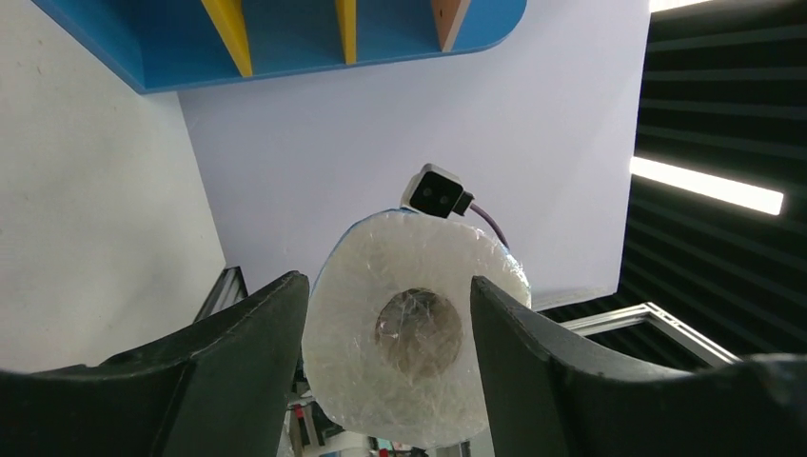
- the roll distance (gripper tips) (mm): 49
